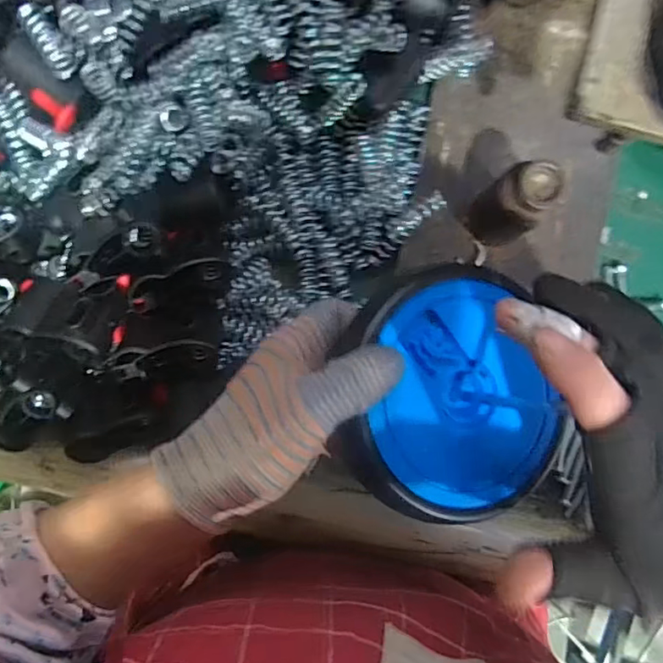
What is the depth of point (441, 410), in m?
0.271
